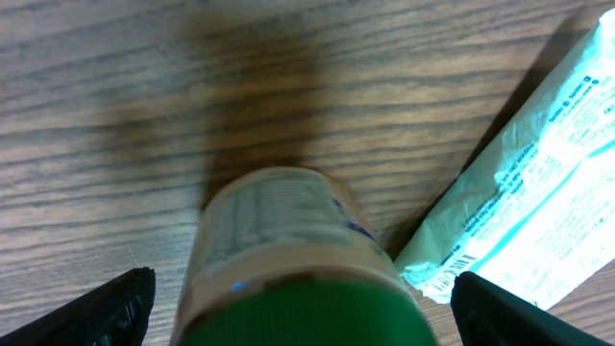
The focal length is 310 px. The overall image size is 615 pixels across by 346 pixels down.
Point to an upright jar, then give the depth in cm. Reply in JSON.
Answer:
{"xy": [279, 239], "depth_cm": 7.9}

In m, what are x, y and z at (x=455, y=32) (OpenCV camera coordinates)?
(0.053, -0.049, 0.108)

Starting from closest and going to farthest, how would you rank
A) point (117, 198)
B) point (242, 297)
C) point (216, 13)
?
point (242, 297) → point (216, 13) → point (117, 198)

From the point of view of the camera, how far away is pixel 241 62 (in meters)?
0.102

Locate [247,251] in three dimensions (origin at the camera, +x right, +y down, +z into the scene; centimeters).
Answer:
(-1.4, 2.0, 7.7)

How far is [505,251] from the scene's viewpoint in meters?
0.127

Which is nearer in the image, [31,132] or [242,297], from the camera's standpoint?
[242,297]

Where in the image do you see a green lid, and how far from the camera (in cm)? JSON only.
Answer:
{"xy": [299, 322], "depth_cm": 5.8}

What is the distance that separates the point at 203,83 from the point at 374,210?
85 millimetres

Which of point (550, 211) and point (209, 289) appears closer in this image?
point (209, 289)

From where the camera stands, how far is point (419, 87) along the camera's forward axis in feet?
0.377

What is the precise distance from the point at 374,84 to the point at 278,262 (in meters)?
0.073

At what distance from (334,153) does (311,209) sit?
3.5cm

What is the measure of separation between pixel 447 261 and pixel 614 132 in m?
0.074

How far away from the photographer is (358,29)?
103 mm

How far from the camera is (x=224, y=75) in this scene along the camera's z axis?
0.103 m

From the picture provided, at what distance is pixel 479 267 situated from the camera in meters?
0.130

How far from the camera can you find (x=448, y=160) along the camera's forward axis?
0.131 m

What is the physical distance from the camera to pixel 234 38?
0.099 meters
